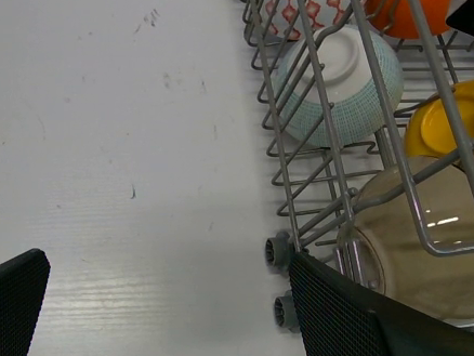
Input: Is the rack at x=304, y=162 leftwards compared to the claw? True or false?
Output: False
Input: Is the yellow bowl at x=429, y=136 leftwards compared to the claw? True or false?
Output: False
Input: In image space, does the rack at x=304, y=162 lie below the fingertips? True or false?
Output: False
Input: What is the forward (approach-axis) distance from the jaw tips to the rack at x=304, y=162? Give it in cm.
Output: 22.6 cm
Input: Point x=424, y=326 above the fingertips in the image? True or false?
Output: False
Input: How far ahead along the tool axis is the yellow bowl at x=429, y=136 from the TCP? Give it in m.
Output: 0.189 m
